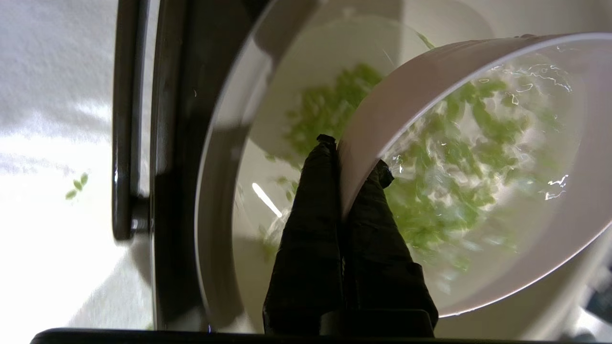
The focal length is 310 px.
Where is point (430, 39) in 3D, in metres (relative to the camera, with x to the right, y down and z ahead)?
(0.090, -0.100, 0.228)

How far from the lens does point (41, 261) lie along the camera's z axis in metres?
0.237

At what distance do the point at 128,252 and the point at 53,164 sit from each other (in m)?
0.087

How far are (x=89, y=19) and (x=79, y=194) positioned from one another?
125mm

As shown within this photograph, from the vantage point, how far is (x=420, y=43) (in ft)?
0.759

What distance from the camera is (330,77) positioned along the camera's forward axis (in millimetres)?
220

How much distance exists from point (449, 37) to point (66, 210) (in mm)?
310

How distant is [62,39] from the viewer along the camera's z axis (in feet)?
0.677

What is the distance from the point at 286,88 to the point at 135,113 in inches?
4.37

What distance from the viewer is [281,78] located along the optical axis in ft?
0.680

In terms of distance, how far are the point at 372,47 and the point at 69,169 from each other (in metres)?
0.239

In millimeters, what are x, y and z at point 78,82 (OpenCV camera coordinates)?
(-161, -66, 217)

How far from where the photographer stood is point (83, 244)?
0.805 feet

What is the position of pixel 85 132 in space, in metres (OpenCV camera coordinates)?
(-0.162, -0.032, 0.226)

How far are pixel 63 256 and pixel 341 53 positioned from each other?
0.262 metres

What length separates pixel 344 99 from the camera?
0.747ft

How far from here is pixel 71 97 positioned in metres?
0.217

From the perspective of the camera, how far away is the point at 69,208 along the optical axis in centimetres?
23.5
